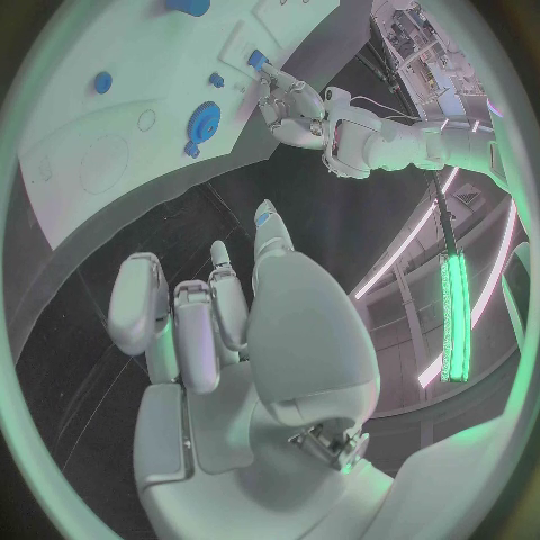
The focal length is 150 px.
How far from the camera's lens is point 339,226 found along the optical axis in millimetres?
1042

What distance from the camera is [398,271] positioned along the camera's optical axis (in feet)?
6.769

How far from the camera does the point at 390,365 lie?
1910 millimetres

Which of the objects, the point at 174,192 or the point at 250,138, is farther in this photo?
the point at 250,138

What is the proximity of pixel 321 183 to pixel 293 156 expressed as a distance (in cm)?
24.1

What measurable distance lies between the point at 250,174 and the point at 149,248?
0.700m

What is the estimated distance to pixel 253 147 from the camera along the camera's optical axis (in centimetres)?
46.9

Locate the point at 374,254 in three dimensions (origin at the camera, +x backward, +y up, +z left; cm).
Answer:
(-110.0, 10.3, -93.3)

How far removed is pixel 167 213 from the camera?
63.7 cm

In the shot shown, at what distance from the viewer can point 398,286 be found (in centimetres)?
213.6

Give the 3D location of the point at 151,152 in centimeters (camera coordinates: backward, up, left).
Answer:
(-15.0, 13.0, 15.7)

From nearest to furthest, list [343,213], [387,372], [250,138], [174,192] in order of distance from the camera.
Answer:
[174,192] → [250,138] → [343,213] → [387,372]

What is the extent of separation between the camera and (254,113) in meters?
0.293

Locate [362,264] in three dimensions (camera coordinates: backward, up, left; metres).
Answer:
(-1.144, 0.034, -0.839)

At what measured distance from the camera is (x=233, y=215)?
94.4cm

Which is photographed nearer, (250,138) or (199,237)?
(250,138)

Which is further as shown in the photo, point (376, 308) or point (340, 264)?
point (376, 308)

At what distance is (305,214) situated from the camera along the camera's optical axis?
1025 mm

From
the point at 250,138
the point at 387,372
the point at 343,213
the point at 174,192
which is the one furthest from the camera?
the point at 387,372

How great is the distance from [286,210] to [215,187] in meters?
0.497

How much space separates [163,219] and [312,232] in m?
0.953

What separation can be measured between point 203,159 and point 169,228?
0.497m

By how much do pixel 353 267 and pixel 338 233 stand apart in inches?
11.88
